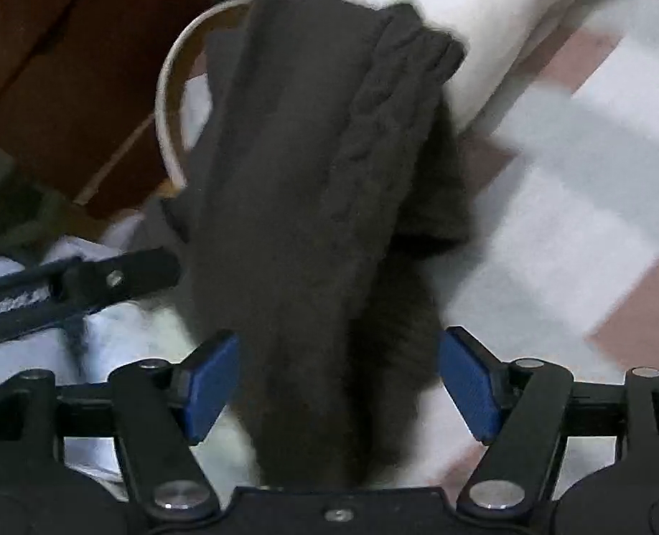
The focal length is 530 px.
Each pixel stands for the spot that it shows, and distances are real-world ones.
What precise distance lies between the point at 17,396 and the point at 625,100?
0.41 m

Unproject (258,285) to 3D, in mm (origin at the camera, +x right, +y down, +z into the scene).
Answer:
(-41, 11, 307)

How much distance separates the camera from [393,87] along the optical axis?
0.932 feet

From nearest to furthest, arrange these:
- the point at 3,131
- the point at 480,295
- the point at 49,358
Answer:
1. the point at 480,295
2. the point at 49,358
3. the point at 3,131

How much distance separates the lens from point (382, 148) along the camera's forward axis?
285 millimetres

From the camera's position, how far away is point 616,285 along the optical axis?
28.8cm

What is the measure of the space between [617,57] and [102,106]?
698mm

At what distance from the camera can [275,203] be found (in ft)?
1.01

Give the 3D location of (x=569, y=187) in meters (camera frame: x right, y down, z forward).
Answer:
(0.168, -0.054, 0.341)

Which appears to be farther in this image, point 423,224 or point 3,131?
point 3,131

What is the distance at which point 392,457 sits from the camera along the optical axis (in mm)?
306

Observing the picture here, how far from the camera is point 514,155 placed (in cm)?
38.8

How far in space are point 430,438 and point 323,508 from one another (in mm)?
277

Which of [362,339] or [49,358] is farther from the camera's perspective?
[49,358]

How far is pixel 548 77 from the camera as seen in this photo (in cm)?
39.8

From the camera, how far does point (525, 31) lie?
0.38 meters

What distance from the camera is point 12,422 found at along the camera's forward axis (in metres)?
0.08

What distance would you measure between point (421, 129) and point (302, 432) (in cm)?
18.0

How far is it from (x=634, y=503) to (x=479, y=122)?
413mm

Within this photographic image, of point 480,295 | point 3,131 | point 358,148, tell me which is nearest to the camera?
point 358,148

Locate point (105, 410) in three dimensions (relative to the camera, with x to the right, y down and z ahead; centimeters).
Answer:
(-4.0, 2.6, 8.6)

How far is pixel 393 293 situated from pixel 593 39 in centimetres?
28.4

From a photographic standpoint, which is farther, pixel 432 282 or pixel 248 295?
pixel 432 282
